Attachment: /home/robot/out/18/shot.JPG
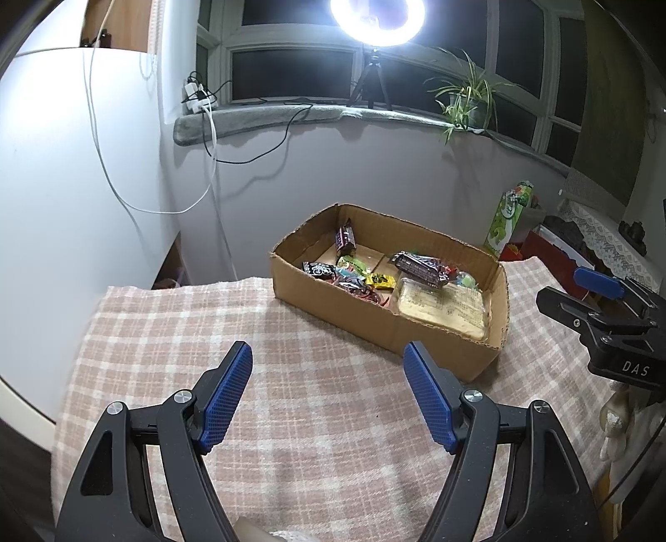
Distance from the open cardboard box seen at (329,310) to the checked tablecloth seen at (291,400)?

approx. 9.9 centimeters

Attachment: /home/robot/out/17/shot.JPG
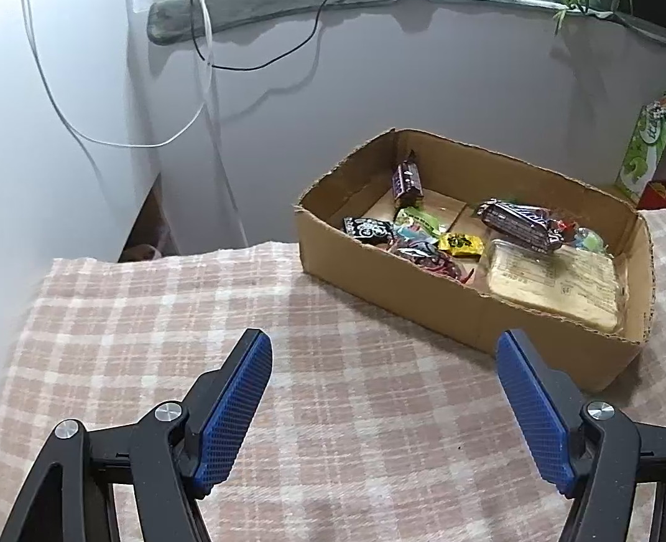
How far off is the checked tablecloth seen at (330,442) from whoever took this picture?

approx. 21.4 centimeters

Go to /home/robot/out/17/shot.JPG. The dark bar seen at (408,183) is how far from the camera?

approx. 33.5 centimeters

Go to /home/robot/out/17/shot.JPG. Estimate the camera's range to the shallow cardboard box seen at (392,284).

approx. 25.1 centimeters

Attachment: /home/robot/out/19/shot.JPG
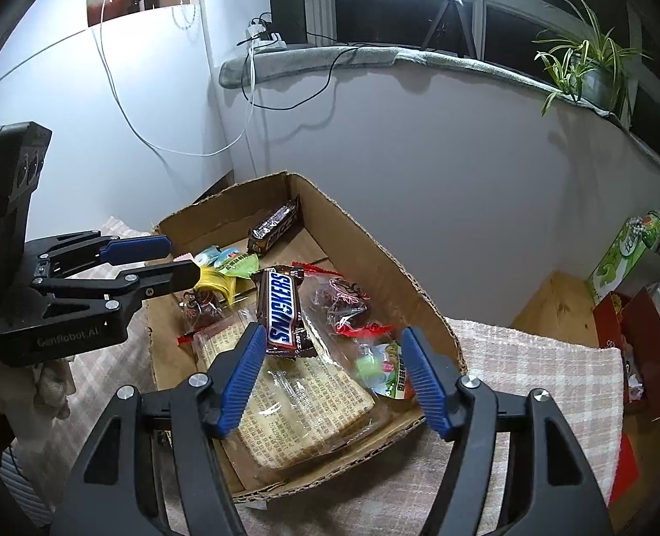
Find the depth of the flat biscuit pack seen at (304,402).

approx. 13.8 centimeters

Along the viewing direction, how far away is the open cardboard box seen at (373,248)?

approx. 19.4 centimeters

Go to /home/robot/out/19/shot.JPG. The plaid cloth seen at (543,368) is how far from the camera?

approx. 16.5 centimeters

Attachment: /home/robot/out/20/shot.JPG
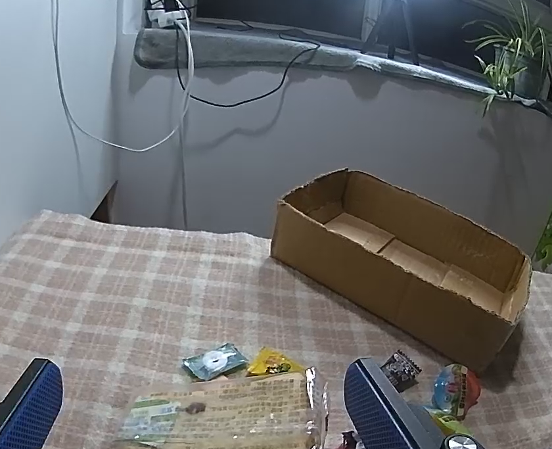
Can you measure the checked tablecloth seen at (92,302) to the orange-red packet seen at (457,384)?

approx. 31.4 centimeters

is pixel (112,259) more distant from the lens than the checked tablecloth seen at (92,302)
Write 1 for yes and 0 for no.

1

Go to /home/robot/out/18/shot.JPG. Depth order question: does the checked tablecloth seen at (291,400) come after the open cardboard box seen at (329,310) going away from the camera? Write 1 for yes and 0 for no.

0

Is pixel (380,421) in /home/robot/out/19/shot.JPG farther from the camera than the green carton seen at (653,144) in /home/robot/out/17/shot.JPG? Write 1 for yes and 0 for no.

0

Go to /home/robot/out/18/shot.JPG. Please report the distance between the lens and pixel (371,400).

approx. 21.6 centimeters

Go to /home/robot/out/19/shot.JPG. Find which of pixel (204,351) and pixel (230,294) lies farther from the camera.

pixel (230,294)

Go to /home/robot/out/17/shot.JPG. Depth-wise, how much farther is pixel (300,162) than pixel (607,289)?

approx. 49.5 centimeters

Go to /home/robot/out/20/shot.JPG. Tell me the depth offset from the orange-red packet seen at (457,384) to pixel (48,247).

approx. 8.9 centimeters

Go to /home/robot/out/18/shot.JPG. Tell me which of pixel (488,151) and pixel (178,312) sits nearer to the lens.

pixel (178,312)

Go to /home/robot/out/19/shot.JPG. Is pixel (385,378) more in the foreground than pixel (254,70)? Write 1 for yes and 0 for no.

1

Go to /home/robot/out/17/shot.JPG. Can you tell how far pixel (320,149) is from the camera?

approx. 70.3 centimeters

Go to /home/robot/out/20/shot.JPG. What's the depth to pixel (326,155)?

approx. 83.8 centimeters

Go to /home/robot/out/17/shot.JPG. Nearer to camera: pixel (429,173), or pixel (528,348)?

pixel (528,348)

